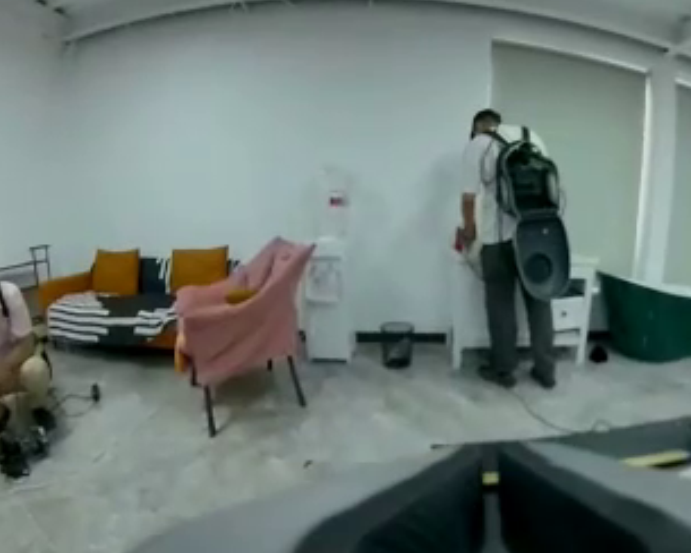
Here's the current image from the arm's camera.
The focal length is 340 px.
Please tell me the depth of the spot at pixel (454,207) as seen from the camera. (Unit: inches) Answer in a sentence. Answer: The camera is separated from the spot at pixel (454,207) by 94.2 inches.
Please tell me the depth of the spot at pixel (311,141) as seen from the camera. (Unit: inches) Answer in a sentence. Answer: The camera is separated from the spot at pixel (311,141) by 98.8 inches.
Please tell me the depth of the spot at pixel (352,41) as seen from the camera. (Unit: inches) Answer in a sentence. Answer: The camera is separated from the spot at pixel (352,41) by 92.1 inches.
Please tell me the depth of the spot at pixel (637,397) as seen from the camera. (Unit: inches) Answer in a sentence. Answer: The camera is separated from the spot at pixel (637,397) by 55.3 inches.
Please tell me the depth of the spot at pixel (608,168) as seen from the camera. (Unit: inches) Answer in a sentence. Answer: The camera is separated from the spot at pixel (608,168) by 85.8 inches.
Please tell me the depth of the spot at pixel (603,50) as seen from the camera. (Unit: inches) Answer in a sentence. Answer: The camera is separated from the spot at pixel (603,50) by 77.0 inches.
